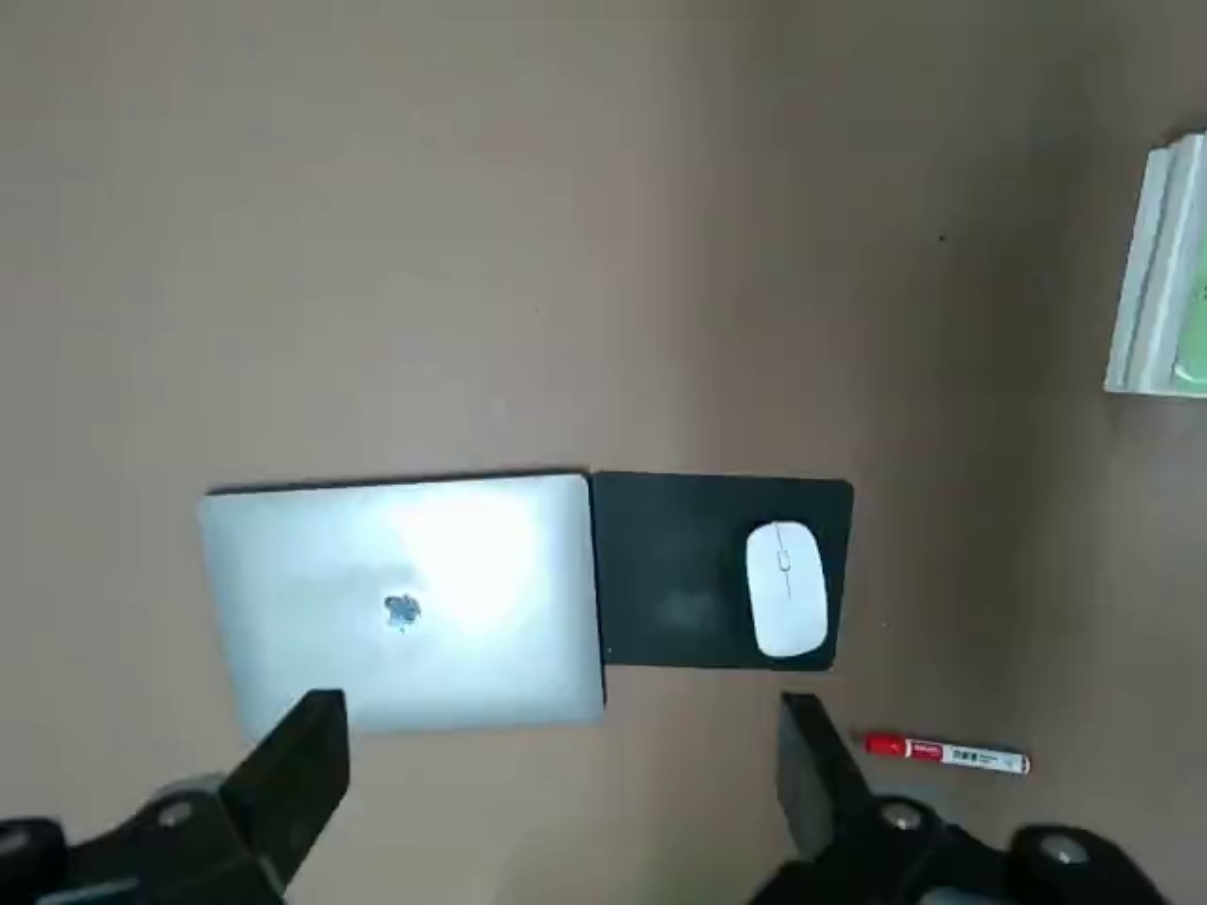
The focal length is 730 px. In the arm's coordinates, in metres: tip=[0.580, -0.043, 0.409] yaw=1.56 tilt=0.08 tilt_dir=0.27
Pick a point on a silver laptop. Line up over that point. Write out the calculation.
Silver laptop: at (438, 602)
Spot straight below the gripper: (593, 421)
Offset right in the picture ≈ -0.123 m
Offset up in the picture ≈ -0.142 m
Picture right, in the arm's axes = (cos(yaw), sin(yaw)) = (cos(1.56), sin(1.56)) = (0.011, 1.000)
Picture up, in the arm's axes = (-sin(yaw), cos(yaw)) = (-1.000, 0.011)
Move = offset right × picture right + offset up × picture up = -0.123 × (0.011, 1.000) + (-0.142) × (-1.000, 0.011) = (0.141, -0.125) m
New position = tip + move = (0.580, -0.043) + (0.141, -0.125) = (0.721, -0.168) m
Length of the move = √(0.141² + (-0.125)²) = 0.188 m
Lined up already (within 0.02 m)? 0.188 ≥ 0.02, so no
